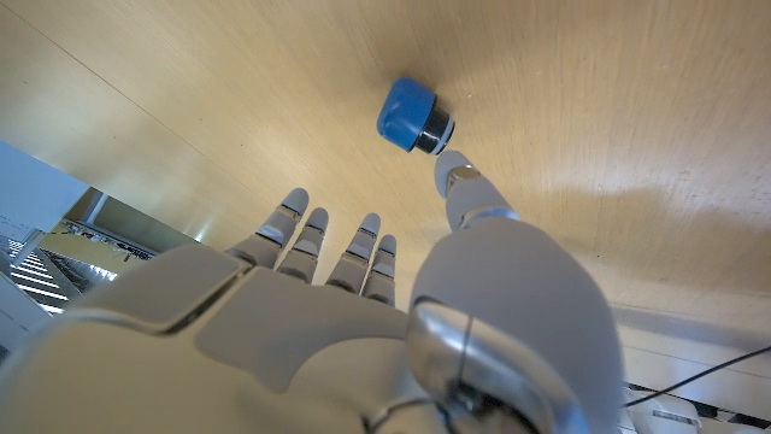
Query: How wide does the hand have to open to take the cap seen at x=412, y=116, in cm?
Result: roughly 5.3 cm
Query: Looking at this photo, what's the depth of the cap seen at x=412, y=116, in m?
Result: roughly 0.186 m
